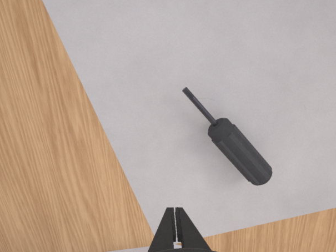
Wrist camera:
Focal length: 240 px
(1) How far is the screwdriver near (235, 146) from where the picture was taken?
[1] 135 millimeters
[2] 64 millimeters
[3] 93 millimeters
[4] 196 millimeters
Solution: 4
(2) The screwdriver near (235, 146) — left of the gripper or not?
[1] Yes
[2] No
Solution: 2
